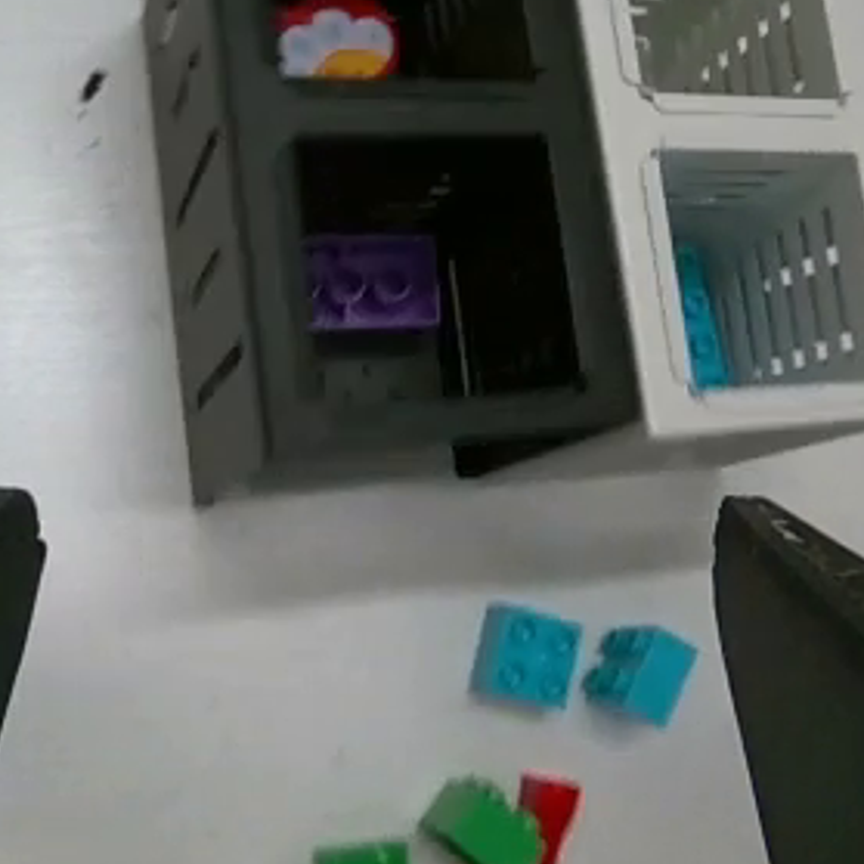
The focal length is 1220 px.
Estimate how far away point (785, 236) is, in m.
0.422
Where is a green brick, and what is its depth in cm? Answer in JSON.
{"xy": [469, 819], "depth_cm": 40.6}
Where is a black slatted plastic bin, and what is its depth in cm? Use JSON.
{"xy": [391, 255], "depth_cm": 41.8}
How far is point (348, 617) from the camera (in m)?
0.437
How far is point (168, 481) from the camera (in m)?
0.426
